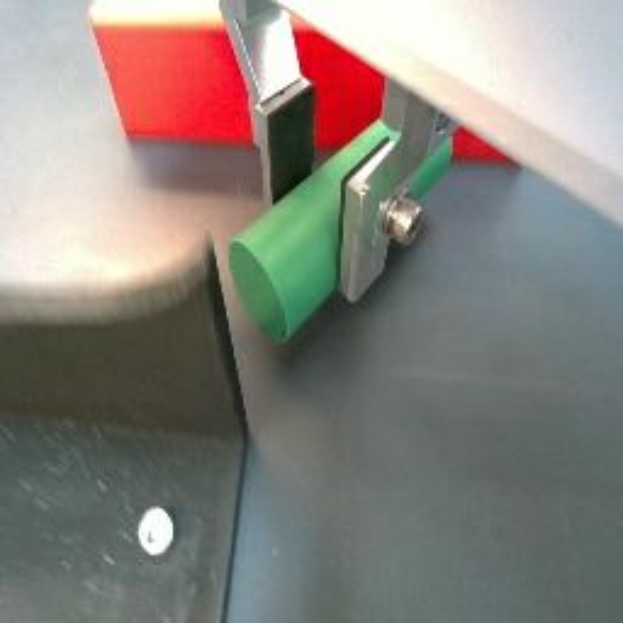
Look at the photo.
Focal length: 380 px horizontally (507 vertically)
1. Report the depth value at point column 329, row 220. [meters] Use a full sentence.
In this image, the depth of point column 329, row 220 is roughly 0.133 m.
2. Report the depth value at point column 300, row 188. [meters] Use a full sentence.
In this image, the depth of point column 300, row 188 is roughly 0.137 m.
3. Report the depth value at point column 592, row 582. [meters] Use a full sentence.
In this image, the depth of point column 592, row 582 is roughly 0.119 m.
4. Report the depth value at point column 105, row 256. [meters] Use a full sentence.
In this image, the depth of point column 105, row 256 is roughly 0.178 m.
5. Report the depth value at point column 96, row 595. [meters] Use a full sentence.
In this image, the depth of point column 96, row 595 is roughly 0.110 m.
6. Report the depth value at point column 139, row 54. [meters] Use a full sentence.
In this image, the depth of point column 139, row 54 is roughly 0.188 m.
